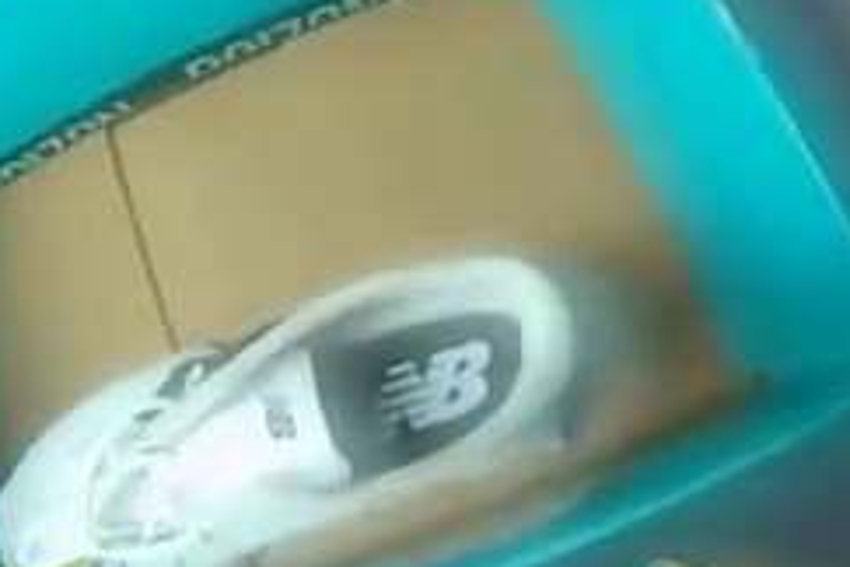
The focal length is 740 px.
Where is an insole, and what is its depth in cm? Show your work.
Location: (404, 393)
Opposite edges: (410, 328), (439, 450)
Span in the image = √((439 - 410)² + (450 - 328)²) = 125 px
Physical span ≈ 5.1 cm
Depth = focal length × physical span / span in the image = 740 × 5.1 / 125 = 30.2 cm
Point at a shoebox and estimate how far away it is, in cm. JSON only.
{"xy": [390, 33], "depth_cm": 38.5}
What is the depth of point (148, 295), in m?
0.382
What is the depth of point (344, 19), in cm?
39.0
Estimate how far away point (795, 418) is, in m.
0.205
